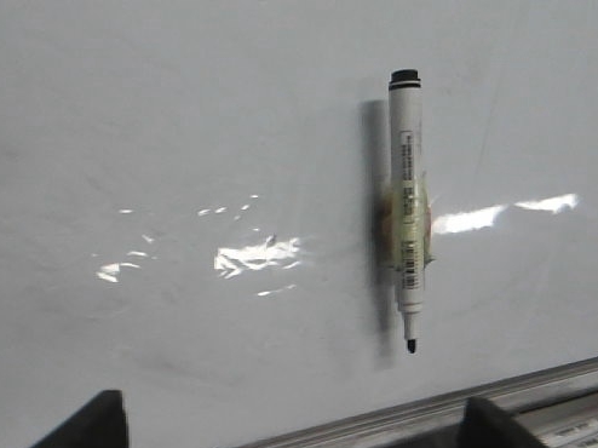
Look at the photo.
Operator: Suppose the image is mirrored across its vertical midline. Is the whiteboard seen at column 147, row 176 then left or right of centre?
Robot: Right.
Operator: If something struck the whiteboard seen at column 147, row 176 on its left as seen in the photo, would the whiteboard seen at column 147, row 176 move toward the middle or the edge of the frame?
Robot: The middle.
